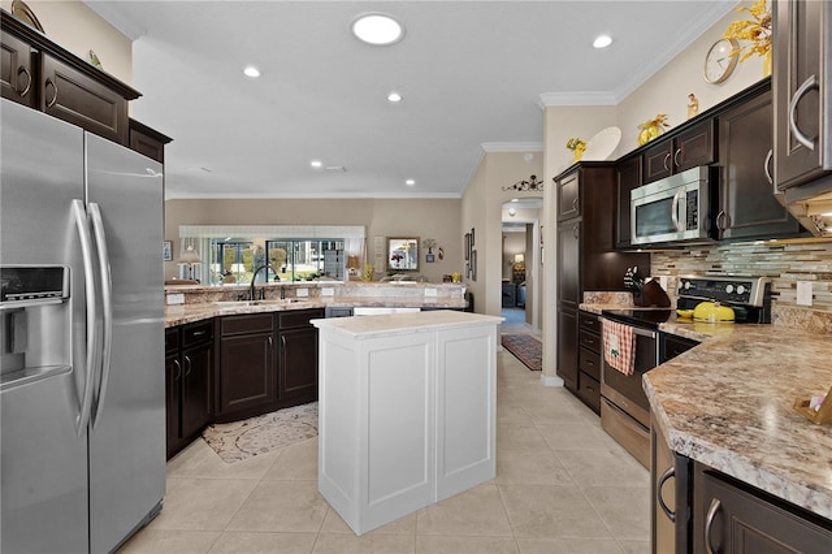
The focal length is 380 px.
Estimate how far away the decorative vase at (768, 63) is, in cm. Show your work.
Edges: (768, 51), (768, 76)
True size ≈ 13.0 cm
Size in pixels = 76 - 51 = 25 px
Depth = focal length · true size / size in pixels = 380 · 13.0 / 25 = 197.6 cm
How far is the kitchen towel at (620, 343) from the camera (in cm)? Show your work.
Edges: (618, 322), (620, 373)
True size ≈ 34.9 cm
Size in pixels = √((620 - 618)² + (373 - 322)²) = 51 px
Depth = focal length · true size / size in pixels = 380 · 34.9 / 51 = 260.0 cm
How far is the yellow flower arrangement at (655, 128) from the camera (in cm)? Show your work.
Edges: (637, 137), (668, 120)
True size ≈ 28.5 cm
Size in pixels = √((668 - 637)² + (137 - 120)²) = 35 px
Depth = focal length · true size / size in pixels = 380 · 28.5 / 35 = 309.4 cm
